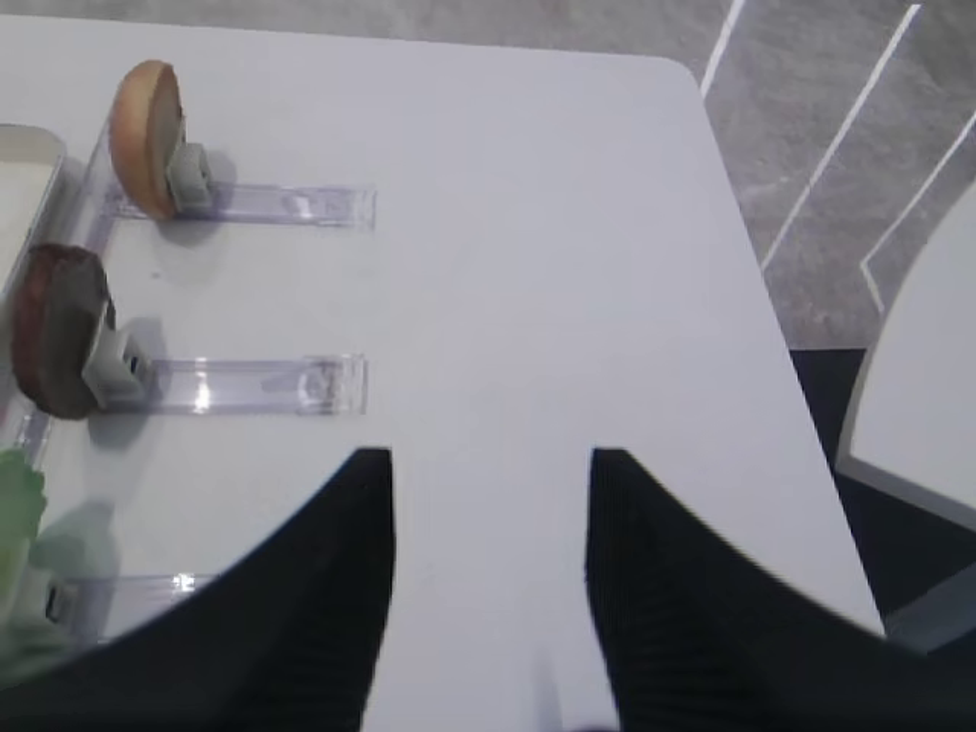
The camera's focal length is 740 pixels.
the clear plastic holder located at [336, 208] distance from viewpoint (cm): 51.8
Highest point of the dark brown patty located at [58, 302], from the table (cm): 9.5
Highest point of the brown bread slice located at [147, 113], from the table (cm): 9.4
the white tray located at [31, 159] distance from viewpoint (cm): 51.1
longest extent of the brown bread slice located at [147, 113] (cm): 8.7
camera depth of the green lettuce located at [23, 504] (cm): 32.8
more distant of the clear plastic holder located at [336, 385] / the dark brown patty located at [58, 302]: clear plastic holder
